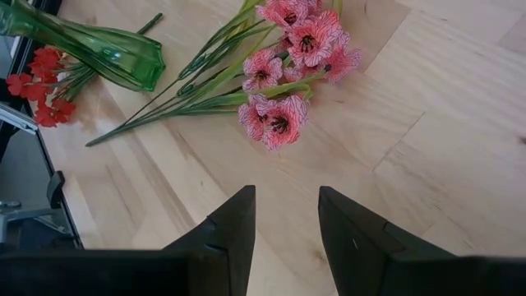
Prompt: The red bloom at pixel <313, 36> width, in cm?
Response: approx. 3.2 centimeters

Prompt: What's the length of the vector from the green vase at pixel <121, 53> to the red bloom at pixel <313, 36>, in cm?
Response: approx. 21.5 centimeters

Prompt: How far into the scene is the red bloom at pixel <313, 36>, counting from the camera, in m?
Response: approx. 0.147 meters

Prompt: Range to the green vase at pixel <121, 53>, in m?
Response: approx. 0.268 meters

